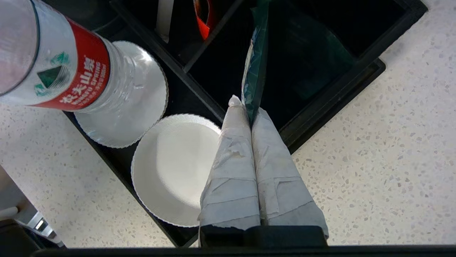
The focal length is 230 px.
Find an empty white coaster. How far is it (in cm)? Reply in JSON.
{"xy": [171, 168], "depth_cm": 22.7}
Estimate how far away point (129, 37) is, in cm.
22.0
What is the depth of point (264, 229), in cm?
6.3
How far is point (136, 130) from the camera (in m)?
0.220
